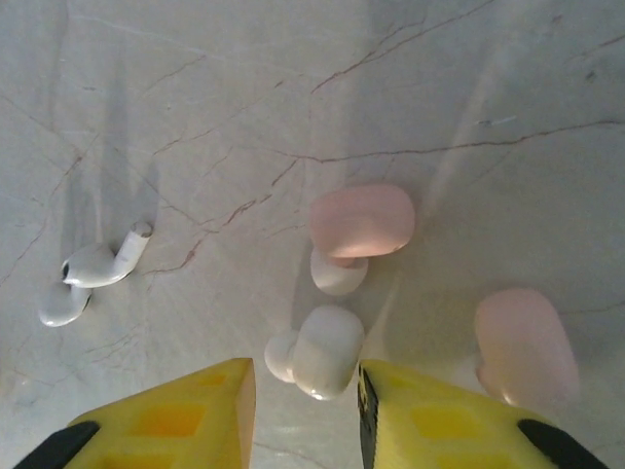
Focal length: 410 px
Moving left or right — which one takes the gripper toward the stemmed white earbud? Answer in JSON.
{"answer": "left"}
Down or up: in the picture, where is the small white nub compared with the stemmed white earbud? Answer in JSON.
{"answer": "down"}
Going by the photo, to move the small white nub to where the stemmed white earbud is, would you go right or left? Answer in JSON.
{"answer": "left"}
